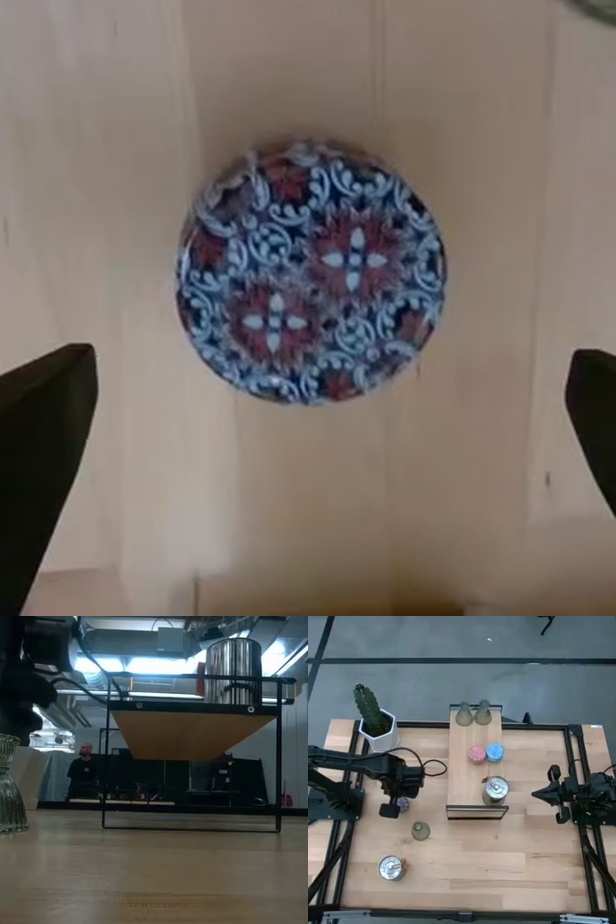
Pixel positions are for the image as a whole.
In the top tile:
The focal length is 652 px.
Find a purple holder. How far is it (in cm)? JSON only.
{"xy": [312, 269], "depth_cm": 14.3}
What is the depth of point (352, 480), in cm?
21.4
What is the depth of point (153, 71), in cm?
16.5
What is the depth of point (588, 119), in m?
0.176
